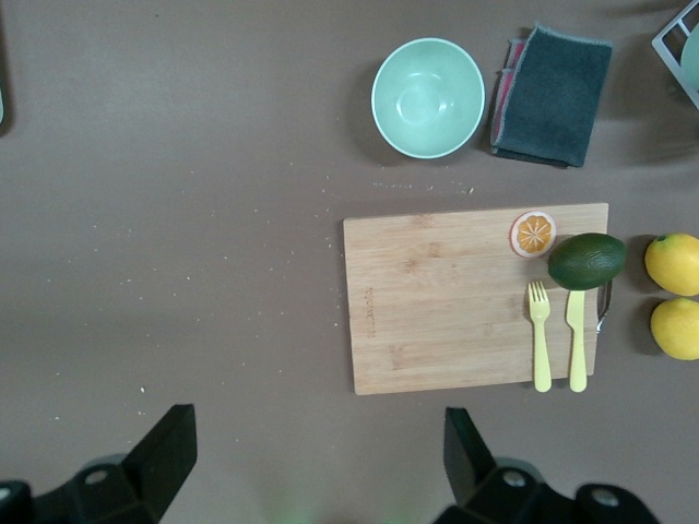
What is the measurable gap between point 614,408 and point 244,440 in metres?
0.53

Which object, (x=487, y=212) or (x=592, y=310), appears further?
(x=592, y=310)

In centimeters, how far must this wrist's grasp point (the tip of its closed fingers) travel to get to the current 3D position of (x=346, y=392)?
43.0

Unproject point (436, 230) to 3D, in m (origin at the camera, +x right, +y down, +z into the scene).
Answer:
(0.102, -0.040, 0.514)

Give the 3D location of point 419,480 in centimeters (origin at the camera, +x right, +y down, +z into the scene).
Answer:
(10.0, 32.0, 61.8)

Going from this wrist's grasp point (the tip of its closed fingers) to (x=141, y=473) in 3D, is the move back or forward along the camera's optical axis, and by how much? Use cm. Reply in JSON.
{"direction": "back", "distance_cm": 5.1}

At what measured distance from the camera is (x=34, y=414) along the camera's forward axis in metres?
0.57

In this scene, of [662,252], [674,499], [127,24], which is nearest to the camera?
[127,24]

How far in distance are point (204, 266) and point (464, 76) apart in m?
0.37

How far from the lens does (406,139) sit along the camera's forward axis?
478mm

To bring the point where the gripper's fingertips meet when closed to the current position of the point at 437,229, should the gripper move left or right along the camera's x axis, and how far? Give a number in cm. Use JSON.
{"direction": "right", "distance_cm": 11.4}

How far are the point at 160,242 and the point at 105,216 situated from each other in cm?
7.1

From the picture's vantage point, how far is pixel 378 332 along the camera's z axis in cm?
54.3

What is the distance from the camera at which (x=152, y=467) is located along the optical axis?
11.7 cm

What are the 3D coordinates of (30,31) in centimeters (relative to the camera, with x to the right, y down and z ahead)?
(-35.1, -25.4, 45.8)

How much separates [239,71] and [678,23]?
19.70 inches

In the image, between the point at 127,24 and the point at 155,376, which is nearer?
the point at 127,24

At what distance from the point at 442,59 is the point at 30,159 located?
19.08 inches

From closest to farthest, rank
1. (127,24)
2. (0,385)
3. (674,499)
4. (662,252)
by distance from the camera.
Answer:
(127,24) < (662,252) < (0,385) < (674,499)

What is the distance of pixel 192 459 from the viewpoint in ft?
0.48

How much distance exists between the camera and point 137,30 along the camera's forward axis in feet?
1.51

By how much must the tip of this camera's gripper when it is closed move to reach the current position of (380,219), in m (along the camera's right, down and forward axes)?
(0.045, -0.112, 0.345)

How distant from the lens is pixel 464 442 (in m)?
0.12

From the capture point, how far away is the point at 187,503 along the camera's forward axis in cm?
61.4

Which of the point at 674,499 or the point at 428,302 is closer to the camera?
the point at 428,302

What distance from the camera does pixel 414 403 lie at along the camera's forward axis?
0.58 meters

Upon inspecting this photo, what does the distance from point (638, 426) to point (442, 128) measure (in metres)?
0.52
